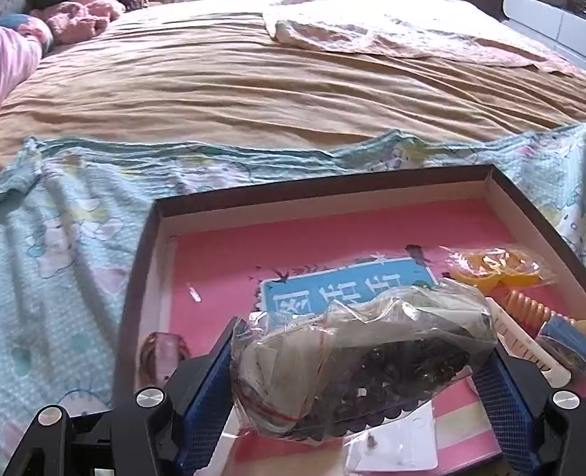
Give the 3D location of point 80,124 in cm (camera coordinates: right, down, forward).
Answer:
(-34.3, -17.2, 50.1)

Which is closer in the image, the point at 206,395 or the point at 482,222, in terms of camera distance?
the point at 206,395

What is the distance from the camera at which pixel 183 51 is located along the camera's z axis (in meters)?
0.75

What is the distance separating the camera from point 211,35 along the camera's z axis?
0.83m

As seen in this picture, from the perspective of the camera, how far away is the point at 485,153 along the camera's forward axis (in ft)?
1.21

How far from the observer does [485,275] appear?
9.07 inches

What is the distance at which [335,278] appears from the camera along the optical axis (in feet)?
0.85

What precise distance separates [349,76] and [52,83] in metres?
0.71

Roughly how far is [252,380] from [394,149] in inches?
12.04

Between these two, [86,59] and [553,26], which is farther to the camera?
[553,26]

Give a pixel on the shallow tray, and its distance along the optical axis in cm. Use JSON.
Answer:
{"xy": [533, 216], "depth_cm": 25.5}

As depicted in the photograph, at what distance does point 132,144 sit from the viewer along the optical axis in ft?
1.42

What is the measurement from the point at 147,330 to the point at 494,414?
205mm

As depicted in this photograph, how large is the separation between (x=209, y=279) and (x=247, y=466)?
0.448 feet

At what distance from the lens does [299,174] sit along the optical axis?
1.195 ft

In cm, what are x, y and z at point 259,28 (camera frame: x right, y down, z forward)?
(-10.7, -54.2, 86.1)

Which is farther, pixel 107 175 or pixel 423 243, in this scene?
pixel 107 175

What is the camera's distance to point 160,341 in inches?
7.62
